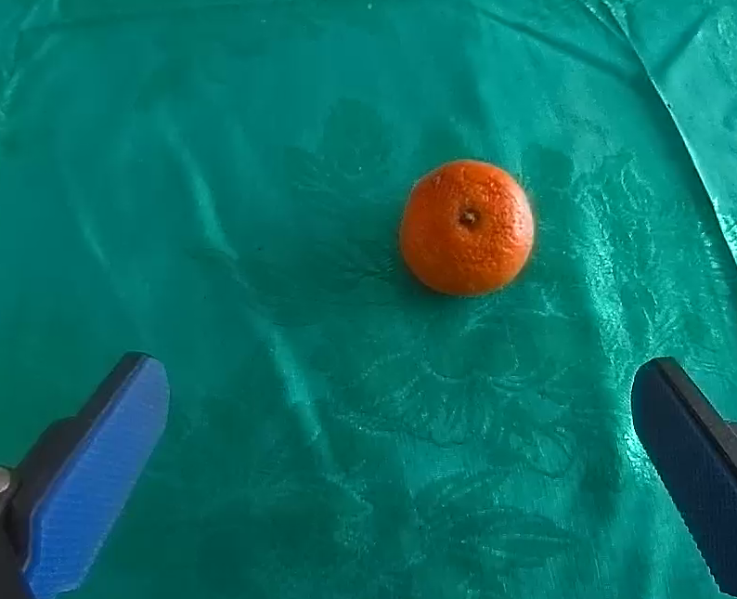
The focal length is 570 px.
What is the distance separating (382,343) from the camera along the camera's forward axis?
13.9 centimetres

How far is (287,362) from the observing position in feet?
0.448

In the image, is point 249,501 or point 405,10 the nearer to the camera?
point 249,501

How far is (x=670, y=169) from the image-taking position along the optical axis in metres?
0.163

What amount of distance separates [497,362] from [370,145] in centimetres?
7.3

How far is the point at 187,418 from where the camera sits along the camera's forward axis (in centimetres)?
13.0

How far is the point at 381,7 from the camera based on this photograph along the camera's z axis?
190 millimetres

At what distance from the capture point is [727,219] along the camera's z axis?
15.5 centimetres

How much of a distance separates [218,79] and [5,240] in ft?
0.284

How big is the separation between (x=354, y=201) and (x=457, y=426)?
66 mm

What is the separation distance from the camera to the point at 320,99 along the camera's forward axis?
6.69 inches

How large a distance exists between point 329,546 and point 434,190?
0.085 m

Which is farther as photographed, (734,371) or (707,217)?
(707,217)

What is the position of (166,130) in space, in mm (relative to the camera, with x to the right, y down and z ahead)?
(-63, -50, 164)

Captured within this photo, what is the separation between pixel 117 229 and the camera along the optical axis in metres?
0.149

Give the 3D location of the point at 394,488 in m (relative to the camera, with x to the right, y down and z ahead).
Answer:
(0.006, 0.043, 0.125)

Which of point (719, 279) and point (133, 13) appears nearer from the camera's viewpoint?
point (719, 279)

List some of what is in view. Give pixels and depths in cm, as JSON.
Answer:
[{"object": "green tablecloth", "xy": [238, 29], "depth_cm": 18.3}, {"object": "orange", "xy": [467, 226], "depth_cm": 12.7}]
